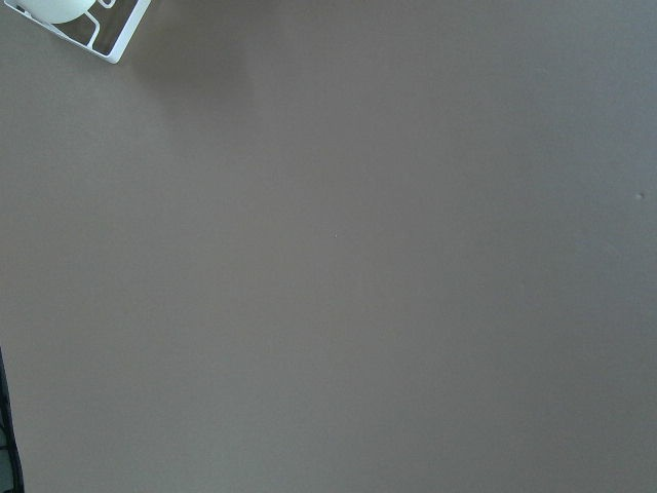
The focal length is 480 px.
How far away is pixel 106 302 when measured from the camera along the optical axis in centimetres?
45.7

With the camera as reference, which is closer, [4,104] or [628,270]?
[628,270]

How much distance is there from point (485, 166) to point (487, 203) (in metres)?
0.033

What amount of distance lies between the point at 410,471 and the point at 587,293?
0.218 m

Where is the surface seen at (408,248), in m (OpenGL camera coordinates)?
(0.071, 0.001, -0.429)

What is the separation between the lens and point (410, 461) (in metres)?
0.416

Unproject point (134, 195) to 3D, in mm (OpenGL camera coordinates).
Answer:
(-187, 52, -461)

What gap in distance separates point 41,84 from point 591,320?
0.567m

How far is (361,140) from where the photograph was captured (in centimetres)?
44.0

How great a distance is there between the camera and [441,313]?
0.422m

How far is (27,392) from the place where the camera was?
46.1 cm

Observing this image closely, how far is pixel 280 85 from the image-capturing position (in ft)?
1.481

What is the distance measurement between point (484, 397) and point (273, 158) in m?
0.285

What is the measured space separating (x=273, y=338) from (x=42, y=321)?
0.230 m

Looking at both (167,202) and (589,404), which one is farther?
(167,202)

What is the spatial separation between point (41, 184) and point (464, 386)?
447mm

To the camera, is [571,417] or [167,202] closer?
[571,417]

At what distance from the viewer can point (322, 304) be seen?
43.4 centimetres

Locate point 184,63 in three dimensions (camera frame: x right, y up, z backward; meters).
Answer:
(-0.141, 0.181, -0.464)

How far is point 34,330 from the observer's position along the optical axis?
1.522 ft

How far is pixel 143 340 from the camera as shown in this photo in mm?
451
